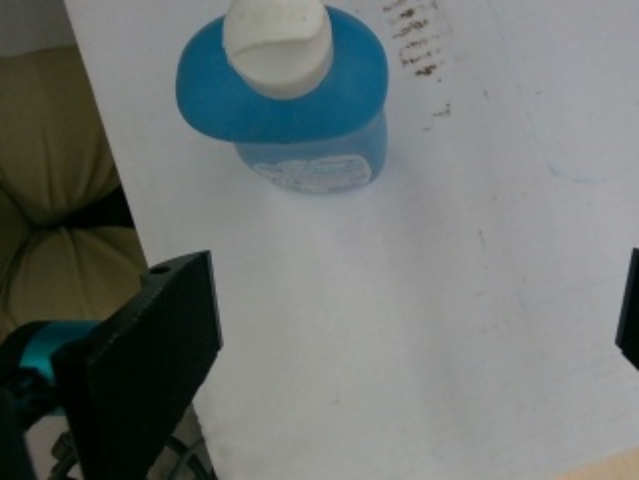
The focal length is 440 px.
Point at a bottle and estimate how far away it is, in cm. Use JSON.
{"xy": [284, 95], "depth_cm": 13.8}
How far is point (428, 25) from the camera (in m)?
0.320
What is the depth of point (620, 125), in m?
0.318
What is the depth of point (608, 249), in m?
0.315
